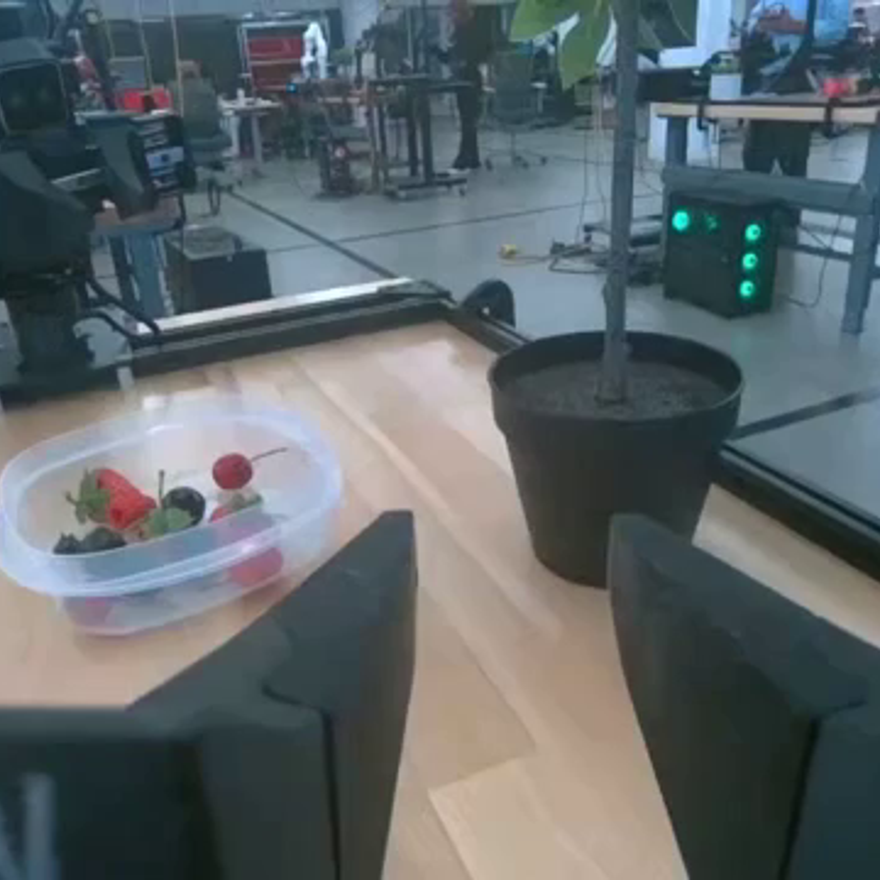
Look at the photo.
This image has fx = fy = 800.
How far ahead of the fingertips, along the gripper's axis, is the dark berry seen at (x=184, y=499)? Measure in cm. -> It's 30.3 cm.
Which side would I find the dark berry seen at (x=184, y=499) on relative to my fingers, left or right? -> My answer: left.
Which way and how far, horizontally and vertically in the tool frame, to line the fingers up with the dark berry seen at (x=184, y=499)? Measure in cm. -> It's 15.2 cm to the left and 12.8 cm down in the gripper's frame.
